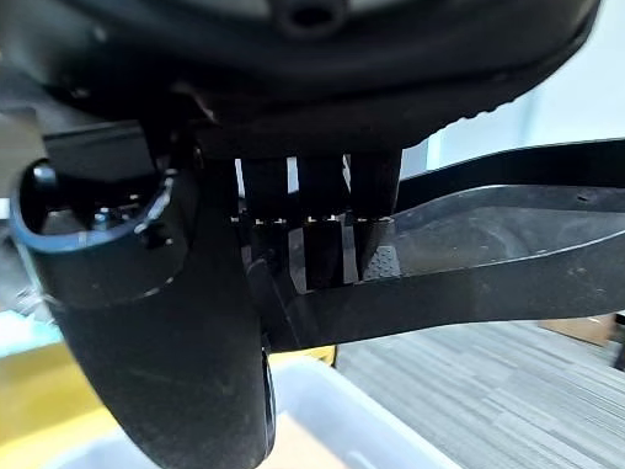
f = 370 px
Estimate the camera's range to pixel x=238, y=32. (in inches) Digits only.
1.9
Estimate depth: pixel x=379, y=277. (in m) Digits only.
0.111
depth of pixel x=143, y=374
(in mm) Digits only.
68
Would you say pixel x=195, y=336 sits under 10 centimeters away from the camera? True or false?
True
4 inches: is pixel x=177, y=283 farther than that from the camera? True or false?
False
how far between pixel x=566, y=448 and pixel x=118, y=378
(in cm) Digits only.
136.8
